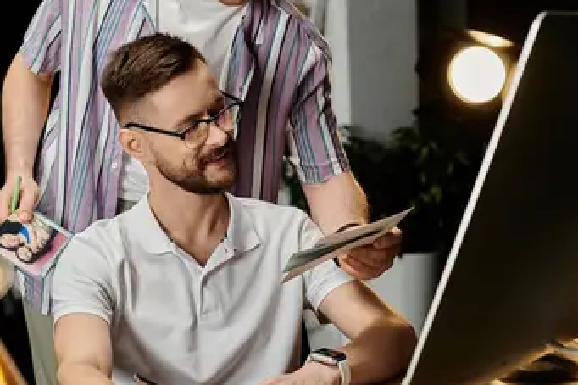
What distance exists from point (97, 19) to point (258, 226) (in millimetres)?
589

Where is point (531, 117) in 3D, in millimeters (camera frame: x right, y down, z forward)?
(234, -72, 1202)

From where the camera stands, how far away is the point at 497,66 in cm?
262

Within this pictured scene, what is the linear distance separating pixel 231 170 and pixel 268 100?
0.41 m

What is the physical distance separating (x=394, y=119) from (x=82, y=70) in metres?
2.25

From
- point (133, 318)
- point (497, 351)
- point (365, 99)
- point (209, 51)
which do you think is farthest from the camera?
point (365, 99)

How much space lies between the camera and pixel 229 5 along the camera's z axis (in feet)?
7.80

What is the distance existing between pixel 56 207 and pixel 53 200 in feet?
0.08

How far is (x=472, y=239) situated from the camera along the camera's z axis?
1.20 meters

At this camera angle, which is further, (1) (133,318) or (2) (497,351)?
(1) (133,318)

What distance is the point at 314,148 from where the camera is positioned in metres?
2.54

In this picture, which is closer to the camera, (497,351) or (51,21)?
(497,351)

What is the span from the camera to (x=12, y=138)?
250 cm

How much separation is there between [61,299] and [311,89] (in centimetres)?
80

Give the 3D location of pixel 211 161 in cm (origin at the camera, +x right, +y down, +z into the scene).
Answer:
(-13, -5, 211)

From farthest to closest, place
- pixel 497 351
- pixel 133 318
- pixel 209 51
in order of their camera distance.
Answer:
1. pixel 209 51
2. pixel 133 318
3. pixel 497 351

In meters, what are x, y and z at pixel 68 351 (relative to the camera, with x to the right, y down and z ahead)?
(-0.33, 0.24, 1.87)

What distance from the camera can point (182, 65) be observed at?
6.97 ft

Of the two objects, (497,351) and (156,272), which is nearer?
(497,351)

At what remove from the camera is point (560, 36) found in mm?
1187

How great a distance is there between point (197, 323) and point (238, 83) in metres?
0.56

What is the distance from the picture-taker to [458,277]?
121cm

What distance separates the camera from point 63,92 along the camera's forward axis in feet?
8.24
